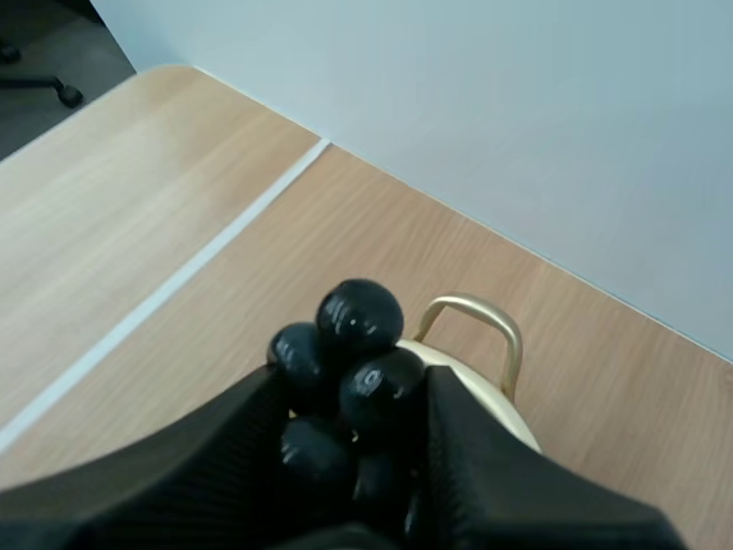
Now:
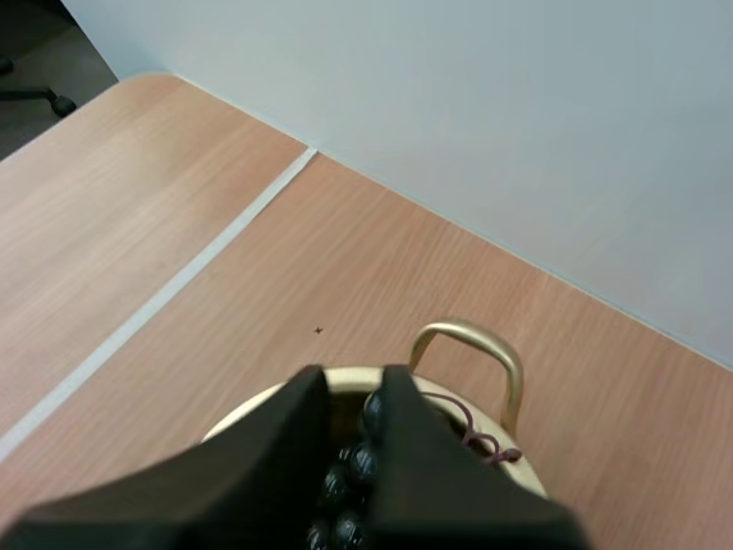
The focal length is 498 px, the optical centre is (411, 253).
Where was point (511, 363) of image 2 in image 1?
[512, 335]
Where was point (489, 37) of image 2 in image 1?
[498, 38]
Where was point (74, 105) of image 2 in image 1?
[81, 94]
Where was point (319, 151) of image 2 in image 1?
[331, 142]
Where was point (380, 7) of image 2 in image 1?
[398, 8]
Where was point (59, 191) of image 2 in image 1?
[84, 174]
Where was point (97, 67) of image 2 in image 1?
[108, 58]
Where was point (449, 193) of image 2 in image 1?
[455, 184]
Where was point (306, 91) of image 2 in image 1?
[323, 84]
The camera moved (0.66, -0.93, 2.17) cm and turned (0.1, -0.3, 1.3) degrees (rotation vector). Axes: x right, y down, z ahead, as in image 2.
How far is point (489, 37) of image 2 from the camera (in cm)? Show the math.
In image 1: (498, 38)
Lens distortion: small
Without the rotation = (498, 38) rotated by (-0.1, 0.3, -1.3) degrees = (496, 37)
Parallax in x = 496 - 489 = 7 px, too small to triangulate
Depth by eye: about 21.4 cm
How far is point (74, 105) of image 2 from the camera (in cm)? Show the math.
In image 1: (81, 94)
Lens distortion: small
Without the rotation = (81, 94) rotated by (-0.1, 0.3, -1.3) degrees = (81, 103)
Parallax in x = 81 - 74 = 7 px, too small to triangulate
Depth by eye: about 168.0 cm
